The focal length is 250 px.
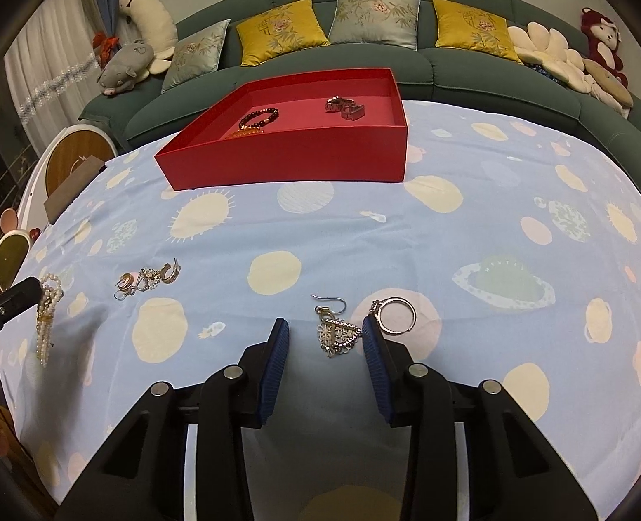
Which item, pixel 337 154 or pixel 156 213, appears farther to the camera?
pixel 156 213

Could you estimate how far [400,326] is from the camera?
0.403 feet

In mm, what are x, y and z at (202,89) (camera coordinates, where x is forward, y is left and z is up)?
(787, 489, 699)

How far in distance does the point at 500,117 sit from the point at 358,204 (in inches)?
11.89

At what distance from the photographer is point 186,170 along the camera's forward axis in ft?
0.713

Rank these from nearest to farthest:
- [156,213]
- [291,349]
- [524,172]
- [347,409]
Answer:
1. [347,409]
2. [291,349]
3. [524,172]
4. [156,213]

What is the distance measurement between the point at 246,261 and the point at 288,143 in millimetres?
95

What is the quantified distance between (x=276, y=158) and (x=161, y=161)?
0.129m

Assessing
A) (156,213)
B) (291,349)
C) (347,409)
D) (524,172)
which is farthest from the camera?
(156,213)

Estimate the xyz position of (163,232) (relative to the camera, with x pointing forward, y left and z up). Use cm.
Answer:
(20.4, 14.7, 2.6)

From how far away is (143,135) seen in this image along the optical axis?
34.98 inches

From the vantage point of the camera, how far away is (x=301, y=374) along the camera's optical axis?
116 millimetres

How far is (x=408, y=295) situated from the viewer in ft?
0.434

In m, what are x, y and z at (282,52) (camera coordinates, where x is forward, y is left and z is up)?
(0.854, 0.177, 0.941)

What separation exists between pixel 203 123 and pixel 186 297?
0.786 feet

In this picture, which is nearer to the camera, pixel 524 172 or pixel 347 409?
pixel 347 409

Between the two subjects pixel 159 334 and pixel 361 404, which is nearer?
pixel 361 404

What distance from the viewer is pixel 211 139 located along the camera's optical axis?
29.1cm

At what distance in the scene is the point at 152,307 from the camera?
0.506 ft

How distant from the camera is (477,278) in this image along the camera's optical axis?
0.426 feet

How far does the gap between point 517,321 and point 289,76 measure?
0.421 meters

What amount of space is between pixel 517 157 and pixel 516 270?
6.46 inches

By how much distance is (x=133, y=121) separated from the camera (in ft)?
2.858
